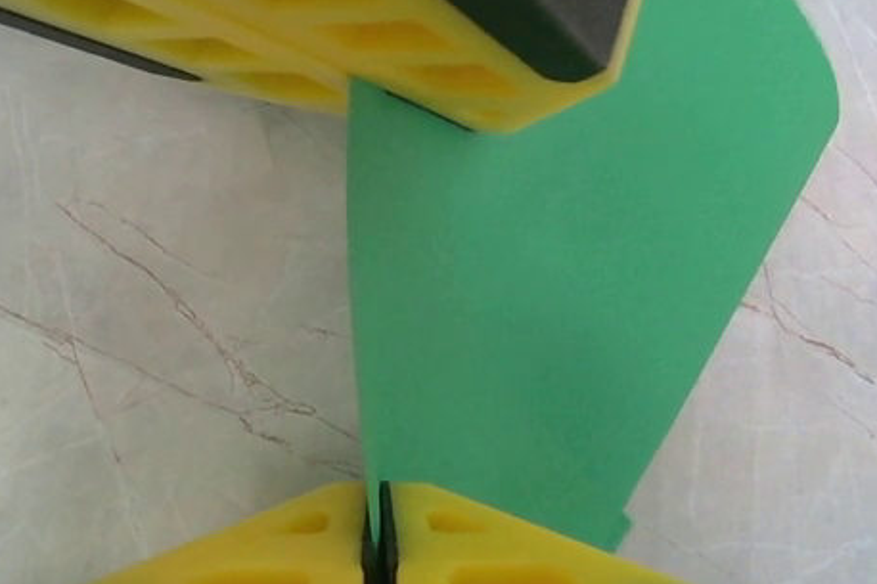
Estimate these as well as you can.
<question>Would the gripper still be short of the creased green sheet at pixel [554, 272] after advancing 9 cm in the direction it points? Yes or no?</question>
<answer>No.</answer>
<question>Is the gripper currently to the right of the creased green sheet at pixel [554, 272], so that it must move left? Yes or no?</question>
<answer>No.</answer>
